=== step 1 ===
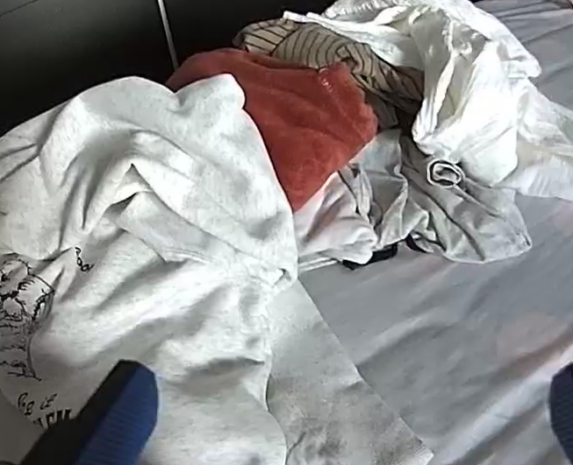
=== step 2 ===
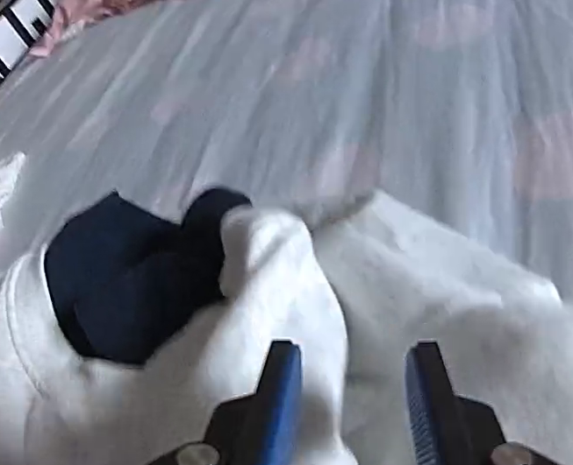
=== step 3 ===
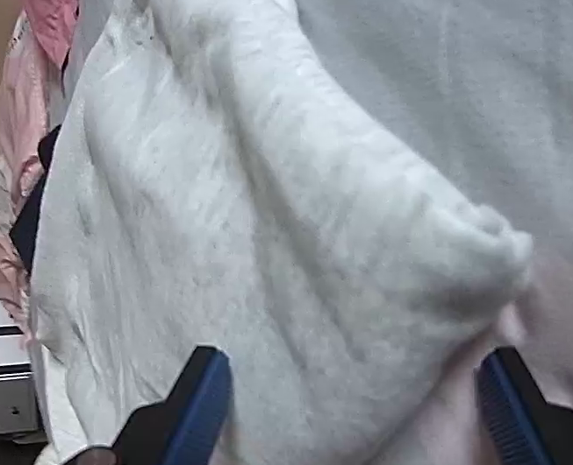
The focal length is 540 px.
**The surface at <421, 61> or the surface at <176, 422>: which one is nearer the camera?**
the surface at <176, 422>

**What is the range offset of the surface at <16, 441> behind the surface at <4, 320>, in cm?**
34.3 cm

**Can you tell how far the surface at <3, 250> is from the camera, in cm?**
103.7 cm

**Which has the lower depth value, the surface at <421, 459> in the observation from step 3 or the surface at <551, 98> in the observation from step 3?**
the surface at <551, 98> in the observation from step 3

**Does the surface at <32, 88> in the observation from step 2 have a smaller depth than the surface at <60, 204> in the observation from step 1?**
no

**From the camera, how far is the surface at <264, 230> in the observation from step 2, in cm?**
18.8 cm

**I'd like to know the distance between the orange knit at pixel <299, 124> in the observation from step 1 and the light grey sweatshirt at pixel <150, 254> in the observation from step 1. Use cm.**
17.1 cm

